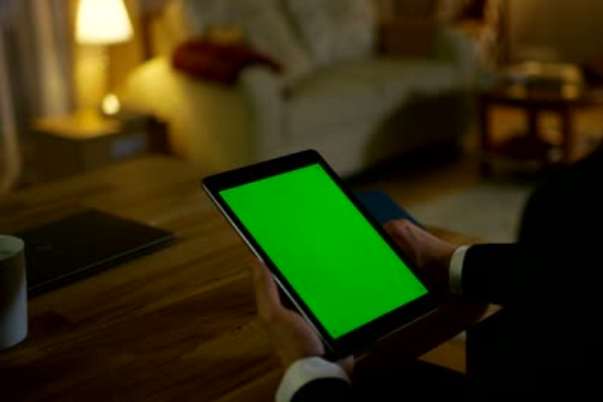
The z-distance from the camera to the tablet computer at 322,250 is 1.48 meters.
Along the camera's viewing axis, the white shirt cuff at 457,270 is 1.54 meters out.
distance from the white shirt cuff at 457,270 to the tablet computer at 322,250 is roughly 0.16 meters
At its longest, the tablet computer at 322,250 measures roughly 0.25 meters.
